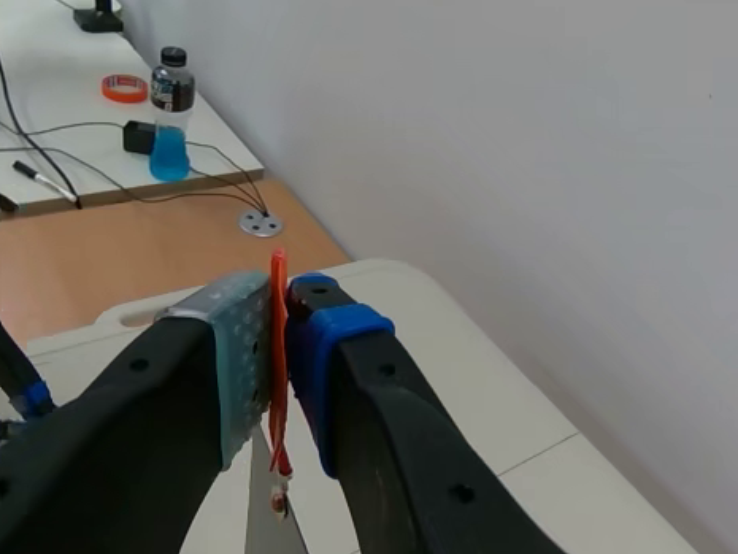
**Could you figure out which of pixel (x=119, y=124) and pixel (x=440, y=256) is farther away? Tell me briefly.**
That's pixel (x=119, y=124).

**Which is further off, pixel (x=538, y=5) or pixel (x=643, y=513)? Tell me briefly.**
Probably pixel (x=538, y=5).

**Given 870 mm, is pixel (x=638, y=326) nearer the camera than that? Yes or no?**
Yes

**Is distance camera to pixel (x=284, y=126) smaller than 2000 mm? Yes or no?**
Yes

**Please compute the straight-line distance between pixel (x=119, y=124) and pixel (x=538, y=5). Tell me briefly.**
Approximately 822 mm.

